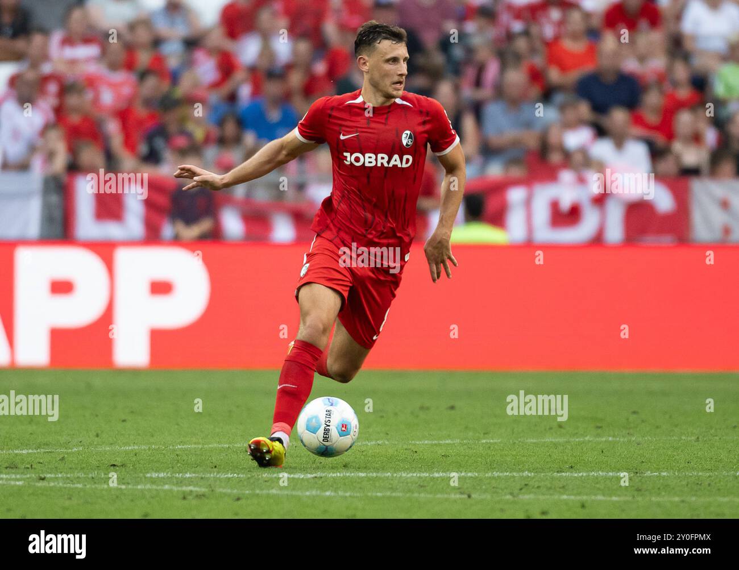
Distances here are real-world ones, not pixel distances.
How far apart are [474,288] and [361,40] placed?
5803mm

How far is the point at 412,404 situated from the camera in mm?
10430

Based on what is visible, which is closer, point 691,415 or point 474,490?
point 474,490

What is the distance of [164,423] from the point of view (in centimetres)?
908

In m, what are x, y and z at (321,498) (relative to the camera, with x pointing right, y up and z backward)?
(-0.23, -1.04, -5.94)

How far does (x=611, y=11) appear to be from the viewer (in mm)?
18031

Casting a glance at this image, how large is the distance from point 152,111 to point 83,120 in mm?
967

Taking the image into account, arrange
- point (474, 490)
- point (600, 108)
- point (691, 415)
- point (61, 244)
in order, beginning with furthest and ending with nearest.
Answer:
point (600, 108)
point (61, 244)
point (691, 415)
point (474, 490)

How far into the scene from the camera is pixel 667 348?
1270 cm

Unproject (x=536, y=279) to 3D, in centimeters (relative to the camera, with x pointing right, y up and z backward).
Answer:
(176, 5, -1280)

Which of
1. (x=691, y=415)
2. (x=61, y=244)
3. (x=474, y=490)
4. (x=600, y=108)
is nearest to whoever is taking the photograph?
(x=474, y=490)

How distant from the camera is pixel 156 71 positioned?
17.4 metres

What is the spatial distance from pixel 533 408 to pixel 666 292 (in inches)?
128

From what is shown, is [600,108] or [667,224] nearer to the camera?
[667,224]

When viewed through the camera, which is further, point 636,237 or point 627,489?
point 636,237

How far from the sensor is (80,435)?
8.45m

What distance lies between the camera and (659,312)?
12.7 meters

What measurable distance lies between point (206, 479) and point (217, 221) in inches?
306

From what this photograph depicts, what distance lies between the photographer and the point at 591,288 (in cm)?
1278

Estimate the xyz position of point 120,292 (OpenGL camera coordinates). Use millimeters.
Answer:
(-2570, -82, -12531)

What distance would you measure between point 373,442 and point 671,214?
6.95 meters

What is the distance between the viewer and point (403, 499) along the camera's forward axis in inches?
235

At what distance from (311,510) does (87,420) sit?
4077 mm
